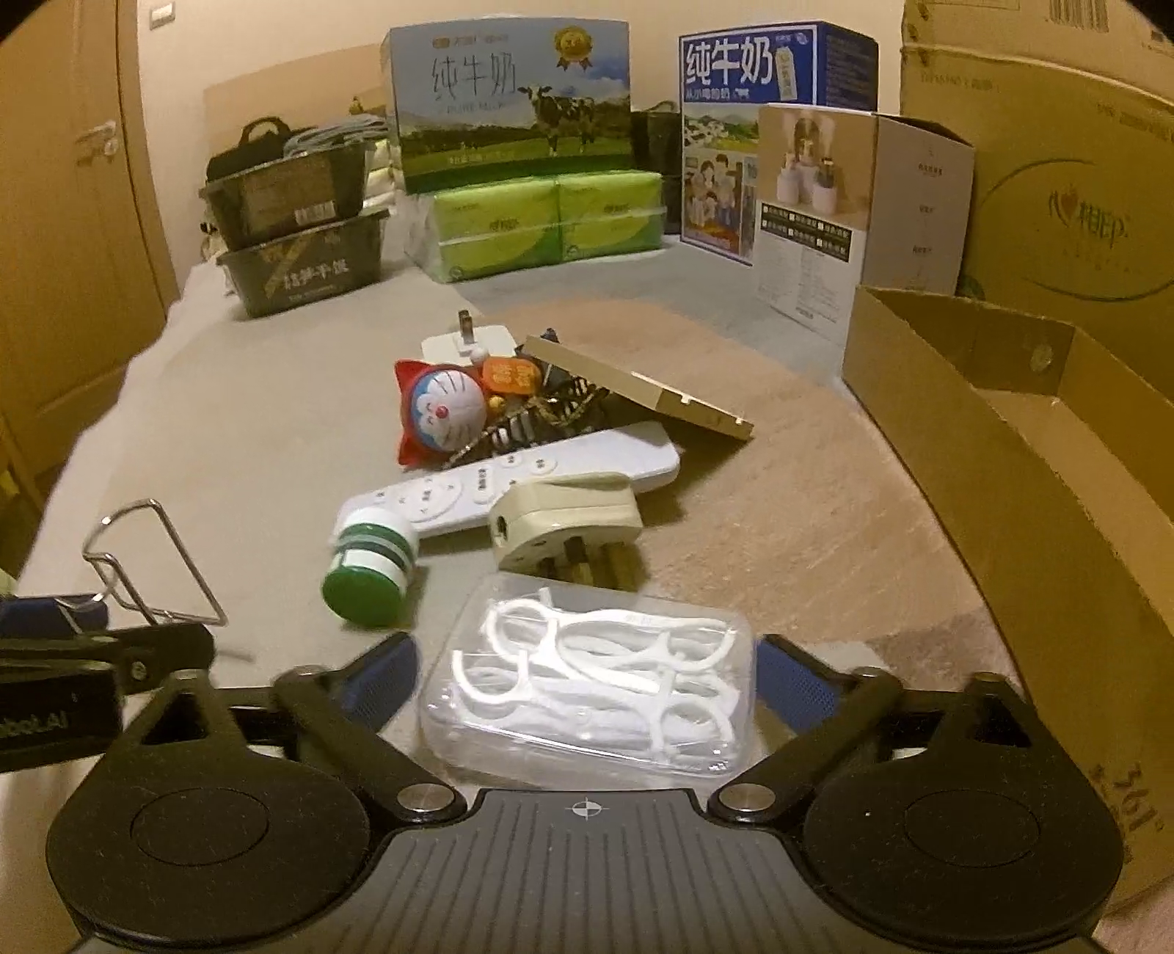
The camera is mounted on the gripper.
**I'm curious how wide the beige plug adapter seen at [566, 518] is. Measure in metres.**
0.028

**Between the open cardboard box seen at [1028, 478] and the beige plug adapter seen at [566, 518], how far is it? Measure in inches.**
6.4

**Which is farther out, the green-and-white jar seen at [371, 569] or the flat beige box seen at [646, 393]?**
flat beige box

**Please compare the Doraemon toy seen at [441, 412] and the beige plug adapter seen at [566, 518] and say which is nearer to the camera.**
beige plug adapter

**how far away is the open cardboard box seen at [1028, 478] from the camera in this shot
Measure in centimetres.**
14.6

